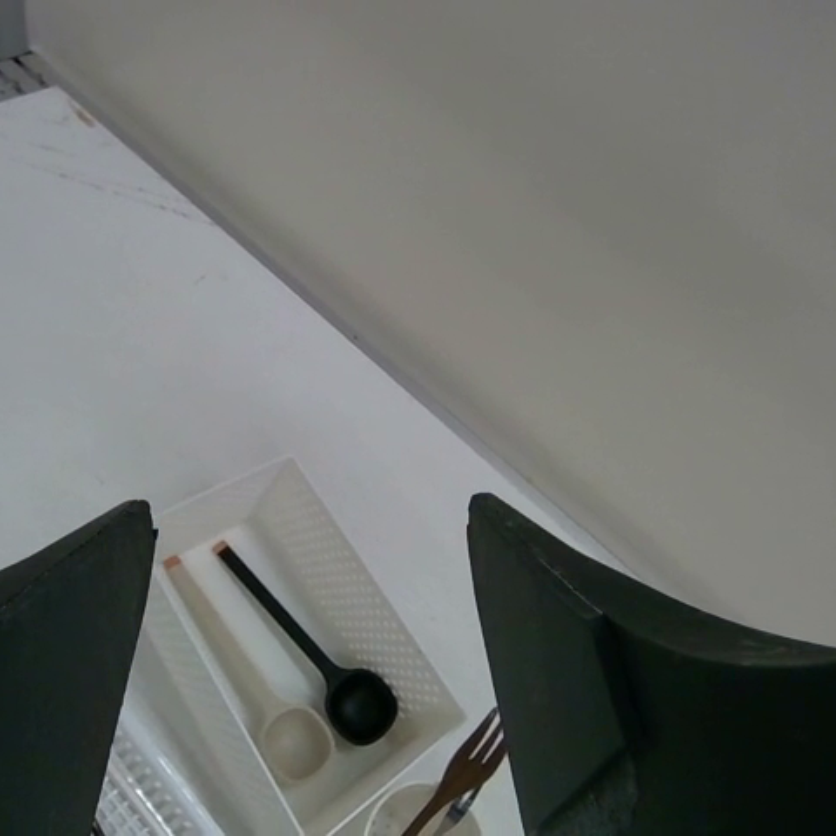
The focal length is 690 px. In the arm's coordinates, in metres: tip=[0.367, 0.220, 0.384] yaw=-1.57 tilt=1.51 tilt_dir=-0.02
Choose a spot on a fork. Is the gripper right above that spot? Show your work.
Fork: at (479, 756)
Spot straight below the gripper: (147, 779)
Offset right in the image ≈ 0.171 m
Offset up in the image ≈ 0.003 m
Image right, in the arm's axes = (cos(yaw), sin(yaw)) = (cos(-1.57), sin(-1.57)) = (0.001, -1.000)
Image up, in the arm's axes = (-sin(yaw), cos(yaw)) = (1.000, 0.001)
Move = offset right × image right + offset up × image up = 0.171 × (0.001, -1.000) + 0.003 × (1.000, 0.001) = (0.003, -0.171) m
Goal = tip + move = (0.367, 0.220) + (0.003, -0.171) = (0.370, 0.049) m
Length of the move = √(0.003² + (-0.171)²) = 0.171 m
Lined up (within 0.02 m)? 0.171 ≥ 0.02, so no
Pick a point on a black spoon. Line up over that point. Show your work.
Black spoon: at (359, 704)
Spot straight below the gripper: (147, 779)
Offset right in the image ≈ 0.129 m
Offset up in the image ≈ 0.047 m
Image right, in the arm's axes = (cos(yaw), sin(yaw)) = (cos(-1.57), sin(-1.57)) = (0.001, -1.000)
Image up, in the arm's axes = (-sin(yaw), cos(yaw)) = (1.000, 0.001)
Move = offset right × image right + offset up × image up = 0.129 × (0.001, -1.000) + 0.047 × (1.000, 0.001) = (0.047, -0.129) m
Goal = tip + move = (0.367, 0.220) + (0.047, -0.129) = (0.414, 0.091) m
Length of the move = √(0.047² + (-0.129)²) = 0.137 m
Lined up before the move (within 0.02 m)? 0.137 ≥ 0.02, so no
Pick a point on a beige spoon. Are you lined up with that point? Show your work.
Beige spoon: at (293, 739)
Spot straight below the gripper: (147, 779)
Offset right in the image ≈ 0.090 m
Offset up in the image ≈ 0.027 m
Image right, in the arm's axes = (cos(yaw), sin(yaw)) = (cos(-1.57), sin(-1.57)) = (0.001, -1.000)
Image up, in the arm's axes = (-sin(yaw), cos(yaw)) = (1.000, 0.001)
Move = offset right × image right + offset up × image up = 0.090 × (0.001, -1.000) + 0.027 × (1.000, 0.001) = (0.027, -0.090) m
Goal = tip + move = (0.367, 0.220) + (0.027, -0.090) = (0.394, 0.130) m
Length of the move = √(0.027² + (-0.090)²) = 0.094 m
Lined up (within 0.02 m)? 0.094 ≥ 0.02, so no
